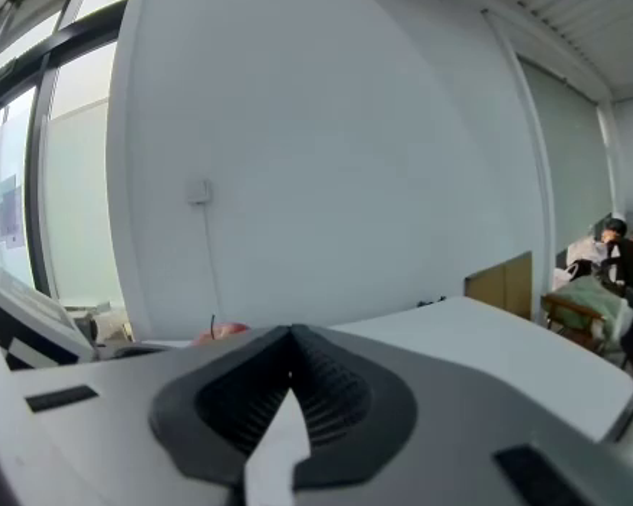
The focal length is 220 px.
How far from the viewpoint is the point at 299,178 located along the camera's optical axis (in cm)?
71.5

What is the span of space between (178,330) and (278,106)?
901 mm

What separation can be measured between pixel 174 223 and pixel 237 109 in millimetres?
463

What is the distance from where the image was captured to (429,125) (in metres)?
0.793

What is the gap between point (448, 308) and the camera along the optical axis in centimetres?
67.8

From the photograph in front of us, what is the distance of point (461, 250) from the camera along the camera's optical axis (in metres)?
0.923

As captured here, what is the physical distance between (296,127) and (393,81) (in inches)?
19.31

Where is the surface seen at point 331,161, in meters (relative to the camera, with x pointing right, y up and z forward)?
(0.058, 0.323, 0.727)

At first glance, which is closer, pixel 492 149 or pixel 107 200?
pixel 107 200

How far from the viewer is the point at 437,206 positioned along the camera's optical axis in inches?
33.66

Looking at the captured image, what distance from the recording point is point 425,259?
880mm

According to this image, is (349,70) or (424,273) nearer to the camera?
(349,70)

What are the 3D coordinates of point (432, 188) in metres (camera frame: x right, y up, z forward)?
(0.492, 0.253, 0.838)

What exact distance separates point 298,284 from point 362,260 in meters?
0.247

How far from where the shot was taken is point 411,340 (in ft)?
1.835

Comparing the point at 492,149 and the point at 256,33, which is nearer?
the point at 256,33

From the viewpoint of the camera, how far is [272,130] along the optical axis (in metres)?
0.665

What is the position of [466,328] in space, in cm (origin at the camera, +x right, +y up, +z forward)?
(40.8, -21.8, 54.5)

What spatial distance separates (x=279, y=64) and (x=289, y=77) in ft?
0.231

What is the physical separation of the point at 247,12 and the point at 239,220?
88.6 cm

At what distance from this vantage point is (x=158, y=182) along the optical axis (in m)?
0.613
